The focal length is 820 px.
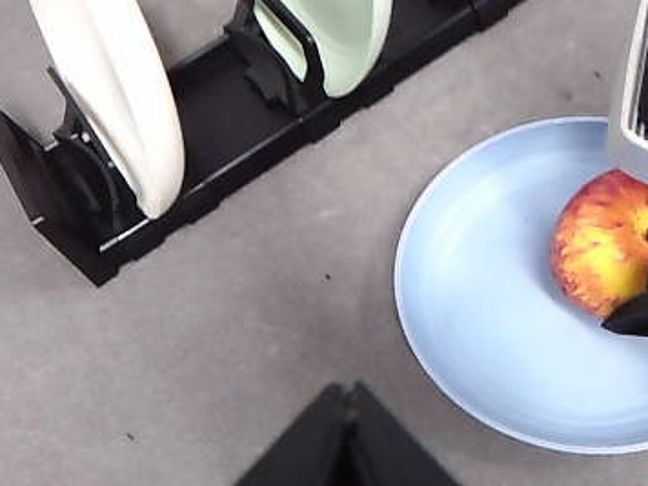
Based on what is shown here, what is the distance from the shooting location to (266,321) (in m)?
0.490

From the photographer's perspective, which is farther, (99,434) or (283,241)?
(283,241)

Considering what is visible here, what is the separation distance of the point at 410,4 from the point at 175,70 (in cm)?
17.1

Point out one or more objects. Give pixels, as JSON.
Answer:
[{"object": "cream-white plate", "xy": [95, 42]}]

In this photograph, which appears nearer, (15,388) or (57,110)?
(15,388)

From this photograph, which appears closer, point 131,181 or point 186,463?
point 186,463

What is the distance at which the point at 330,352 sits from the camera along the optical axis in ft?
1.542

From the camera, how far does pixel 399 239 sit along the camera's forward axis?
19.51 inches

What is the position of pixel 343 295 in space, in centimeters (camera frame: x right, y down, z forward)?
(1.1, 3.1, 48.6)

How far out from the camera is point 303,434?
0.109 meters

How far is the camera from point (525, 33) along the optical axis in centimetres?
54.9

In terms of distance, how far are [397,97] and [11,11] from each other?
342 mm

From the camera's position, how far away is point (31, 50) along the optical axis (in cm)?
65.3

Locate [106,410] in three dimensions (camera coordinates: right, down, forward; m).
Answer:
(-0.126, 0.098, 0.485)

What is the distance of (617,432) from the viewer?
1.324 ft

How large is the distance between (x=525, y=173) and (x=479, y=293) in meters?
0.081

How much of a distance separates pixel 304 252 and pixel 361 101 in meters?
0.112

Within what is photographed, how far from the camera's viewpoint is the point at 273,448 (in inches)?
4.15
